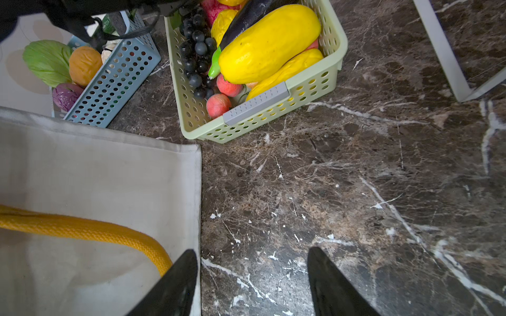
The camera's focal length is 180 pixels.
(1) Along the gripper's forward direction, how far do the fingertips have left to the green basket at 274,115? Reply in plain English.
Solution: Close to 192 millimeters.
(2) By how much, and which way, is the green basket at 274,115 off to the side of the gripper? Reply in plain English.
Solution: That's 34 millimeters to the right.
(3) Figure out if the end effector must move up or down in its own image frame to point at the green basket at 274,115. Reply in plain English.
Solution: Up, toward the green basket at 274,115.
